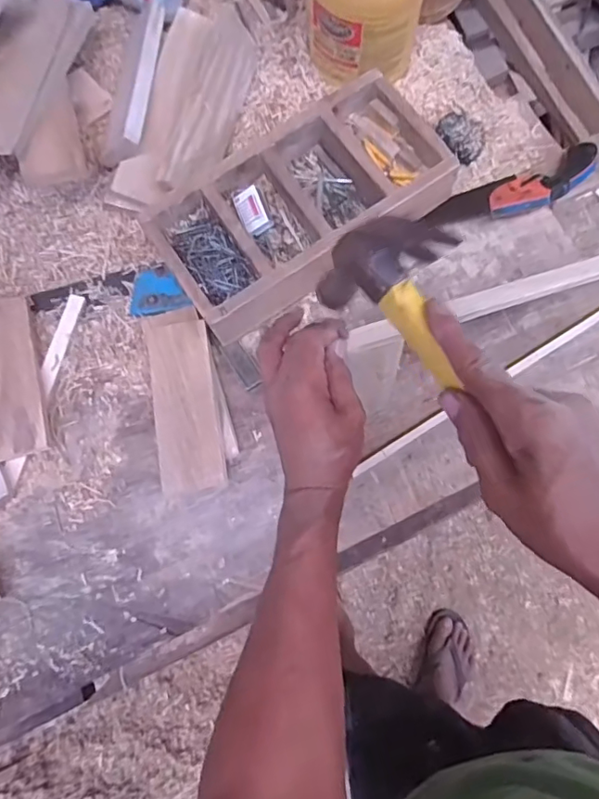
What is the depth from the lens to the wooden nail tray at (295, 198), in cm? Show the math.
Edges: (182, 289), (424, 119)
Physical size parallel to the image plane ~ 38.5 cm
Apparent size = sqrt((424 - 182)**2 + (289 - 119)**2) = 296 px
Focal length ~ 530 px
Distance = focal length * physical size / apparent size = 530 * 38.5 / 296 = 68.9 cm
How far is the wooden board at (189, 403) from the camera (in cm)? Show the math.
Edges: (175, 312), (198, 493)
Physical size parallel to the image plane ~ 22.0 cm
Apparent size = sqrt((198 - 175)**2 + (493 - 312)**2) = 182 px
Distance = focal length * physical size / apparent size = 530 * 22.0 / 182 = 64.1 cm
